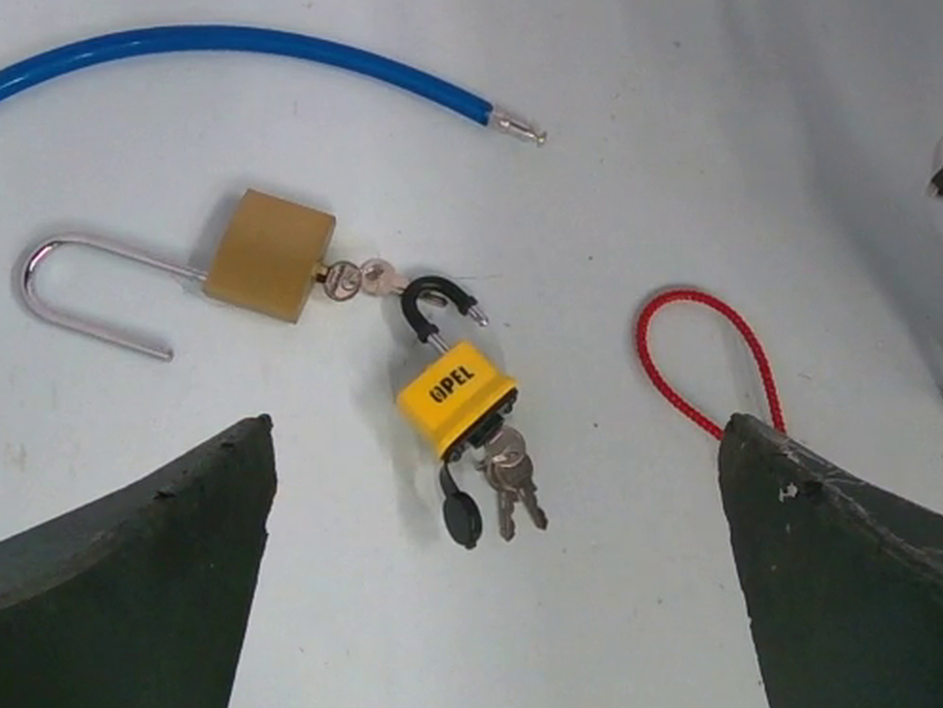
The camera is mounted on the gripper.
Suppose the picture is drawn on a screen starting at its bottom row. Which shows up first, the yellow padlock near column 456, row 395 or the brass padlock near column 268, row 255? the yellow padlock
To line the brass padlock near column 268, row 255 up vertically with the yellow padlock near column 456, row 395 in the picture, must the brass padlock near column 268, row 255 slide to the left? no
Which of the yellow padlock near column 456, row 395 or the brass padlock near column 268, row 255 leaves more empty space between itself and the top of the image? the yellow padlock
